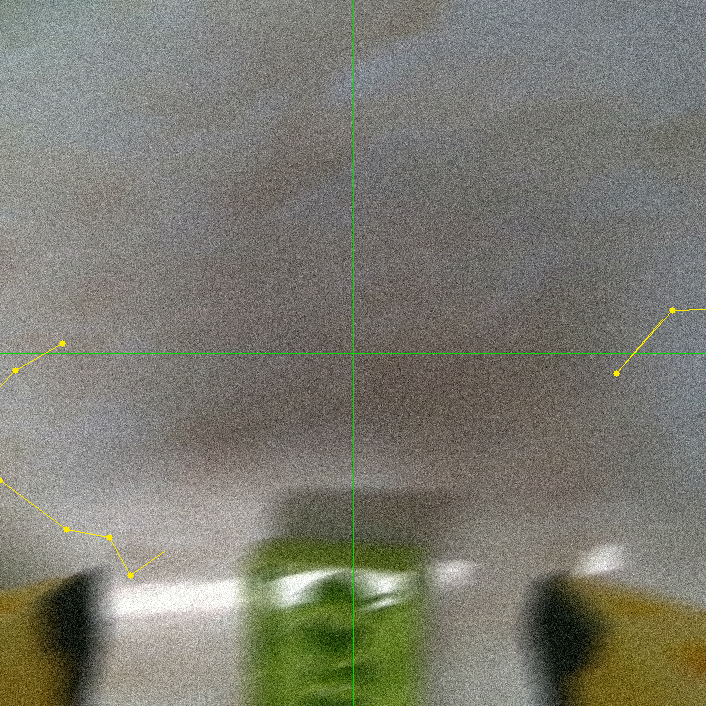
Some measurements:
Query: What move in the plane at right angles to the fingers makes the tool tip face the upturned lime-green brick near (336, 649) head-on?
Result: 5 mm right, then 25 mm down
